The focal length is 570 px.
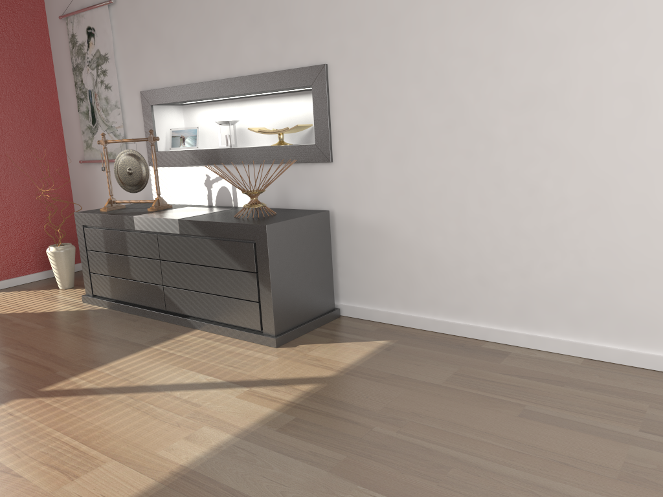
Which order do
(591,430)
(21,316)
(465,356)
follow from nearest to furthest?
(591,430), (465,356), (21,316)

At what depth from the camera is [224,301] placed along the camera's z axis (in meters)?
3.00

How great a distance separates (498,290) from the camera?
268 centimetres

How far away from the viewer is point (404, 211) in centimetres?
290

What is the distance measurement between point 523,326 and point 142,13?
122 inches

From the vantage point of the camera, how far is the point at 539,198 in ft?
8.16

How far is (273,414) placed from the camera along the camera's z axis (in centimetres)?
214

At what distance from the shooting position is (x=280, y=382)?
2416 millimetres

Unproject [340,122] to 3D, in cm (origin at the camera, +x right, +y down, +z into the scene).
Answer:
(5, -66, 303)

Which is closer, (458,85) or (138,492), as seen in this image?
(138,492)

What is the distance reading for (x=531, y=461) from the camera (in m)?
1.75

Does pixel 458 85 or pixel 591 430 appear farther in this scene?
pixel 458 85

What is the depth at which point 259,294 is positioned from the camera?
2.85m

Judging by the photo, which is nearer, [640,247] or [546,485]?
[546,485]

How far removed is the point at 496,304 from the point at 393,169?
0.83 m

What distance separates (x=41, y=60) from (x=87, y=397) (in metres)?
3.21

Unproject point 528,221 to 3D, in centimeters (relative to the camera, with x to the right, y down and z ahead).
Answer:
(87, -12, 253)

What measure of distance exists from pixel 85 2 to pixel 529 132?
3.37m

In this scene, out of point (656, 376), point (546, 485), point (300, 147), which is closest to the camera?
point (546, 485)

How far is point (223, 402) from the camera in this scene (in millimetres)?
2255

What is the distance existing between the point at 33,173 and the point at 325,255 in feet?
9.03

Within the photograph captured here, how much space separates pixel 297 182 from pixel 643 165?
1759 millimetres

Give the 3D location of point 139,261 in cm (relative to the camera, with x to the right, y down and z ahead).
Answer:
(-113, 7, 339)
